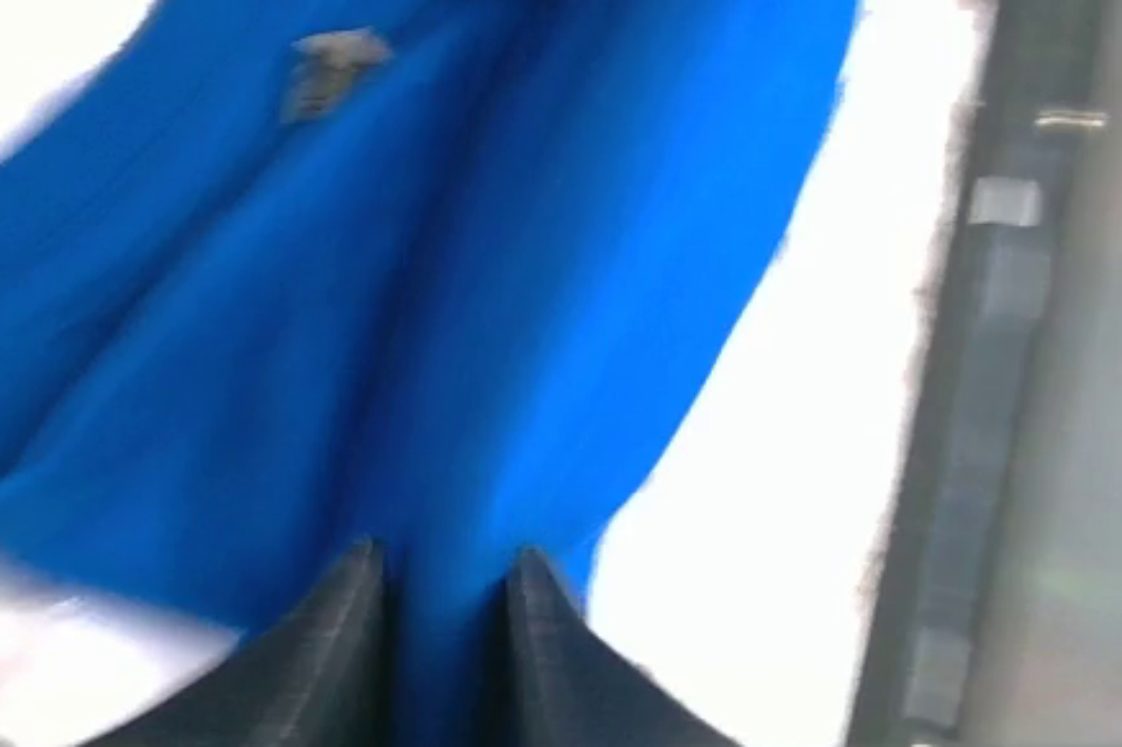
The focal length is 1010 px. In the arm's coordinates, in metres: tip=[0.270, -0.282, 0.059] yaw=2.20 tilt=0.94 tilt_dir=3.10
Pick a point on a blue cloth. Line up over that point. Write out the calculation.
Blue cloth: at (209, 340)
Where the gripper would land: (311, 517)
Offset right in the picture ≈ -0.022 m
Offset up in the picture ≈ 0.033 m
Picture right, in the arm's axes = (cos(yaw), sin(yaw)) = (cos(2.20), sin(2.20)) = (-0.589, 0.808)
Picture up, in the arm's axes = (-sin(yaw), cos(yaw)) = (-0.808, -0.589)
Move = offset right × picture right + offset up × picture up = -0.022 × (-0.589, 0.808) + 0.033 × (-0.808, -0.589) = (-0.014, -0.037) m
Goal = tip + move = (0.270, -0.282) + (-0.014, -0.037) = (0.256, -0.319) m
Length of the move = √((-0.014)² + (-0.037)²) = 0.040 m
Lined up to begin with (within 0.02 m)? 0.040 ≥ 0.02, so no
